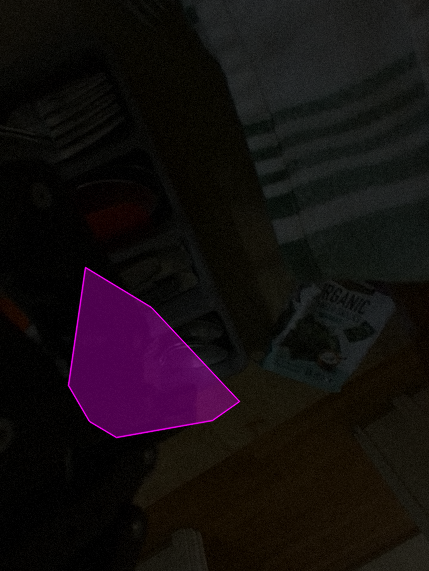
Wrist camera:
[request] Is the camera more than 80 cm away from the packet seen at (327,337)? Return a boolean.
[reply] false
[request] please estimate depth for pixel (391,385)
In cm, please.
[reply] roughly 163.1 cm
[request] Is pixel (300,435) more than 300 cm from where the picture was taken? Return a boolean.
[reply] false
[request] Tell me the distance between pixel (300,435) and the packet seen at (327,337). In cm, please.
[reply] roughly 138.8 cm
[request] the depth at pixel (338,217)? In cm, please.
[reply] roughly 20.7 cm
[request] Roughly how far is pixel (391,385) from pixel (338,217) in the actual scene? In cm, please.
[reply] roughly 160.3 cm
